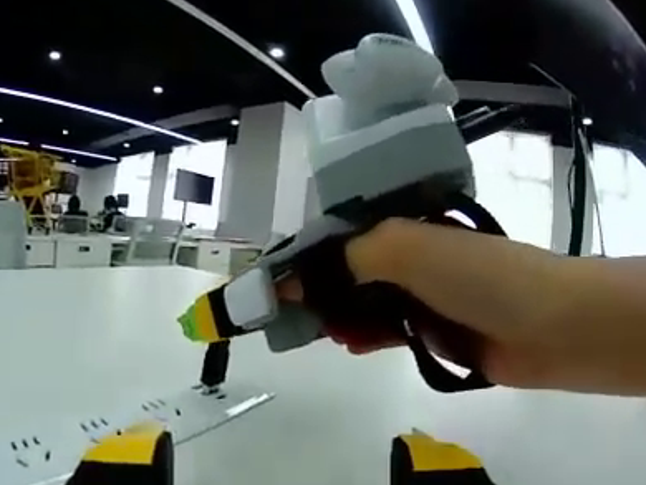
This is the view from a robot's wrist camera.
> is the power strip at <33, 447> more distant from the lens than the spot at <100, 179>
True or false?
False
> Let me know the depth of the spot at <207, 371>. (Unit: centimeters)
20.1 cm
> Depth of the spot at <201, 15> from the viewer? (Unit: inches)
90.4 in
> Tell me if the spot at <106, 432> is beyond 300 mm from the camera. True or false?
False
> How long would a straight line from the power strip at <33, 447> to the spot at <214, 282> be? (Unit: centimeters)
62.0 cm
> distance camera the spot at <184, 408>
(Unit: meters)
0.182 m
